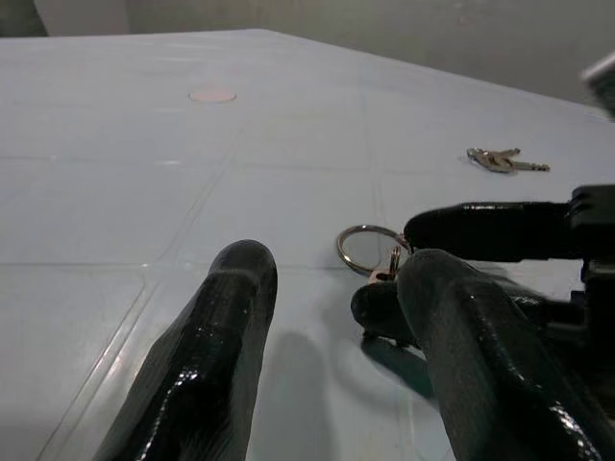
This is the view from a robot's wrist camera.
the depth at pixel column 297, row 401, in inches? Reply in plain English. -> It's 5.3 in away.
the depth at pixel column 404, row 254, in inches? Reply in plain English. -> The camera is 8.6 in from pixel column 404, row 254.
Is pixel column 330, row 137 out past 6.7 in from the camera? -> yes
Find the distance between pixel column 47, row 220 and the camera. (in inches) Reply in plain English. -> Its depth is about 8.4 in.
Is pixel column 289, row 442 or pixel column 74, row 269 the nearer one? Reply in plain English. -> Pixel column 289, row 442 is nearer.
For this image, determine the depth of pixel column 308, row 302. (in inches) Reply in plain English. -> It's about 6.9 in away.
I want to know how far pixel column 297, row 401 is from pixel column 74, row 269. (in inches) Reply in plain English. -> That's roughly 4.9 in.
